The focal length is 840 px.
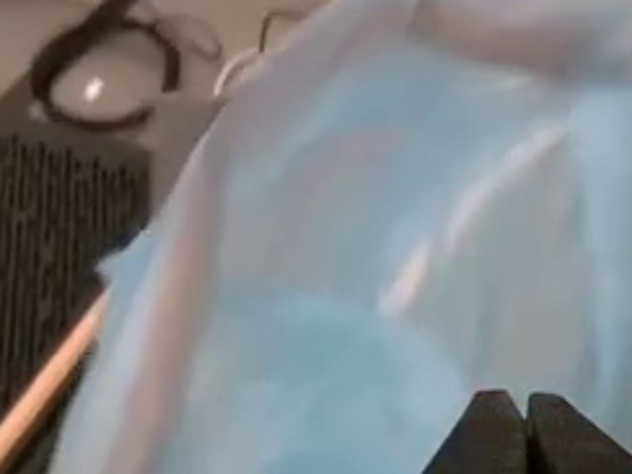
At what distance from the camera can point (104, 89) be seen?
182.2cm

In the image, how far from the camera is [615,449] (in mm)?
82

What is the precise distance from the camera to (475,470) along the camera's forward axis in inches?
3.08

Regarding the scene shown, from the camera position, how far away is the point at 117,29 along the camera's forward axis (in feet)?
6.356

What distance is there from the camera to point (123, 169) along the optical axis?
0.917 m

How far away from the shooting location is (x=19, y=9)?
80.29 inches

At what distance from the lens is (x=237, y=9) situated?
6.490 feet

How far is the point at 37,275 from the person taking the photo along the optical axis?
2.766 ft

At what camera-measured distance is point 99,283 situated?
832mm
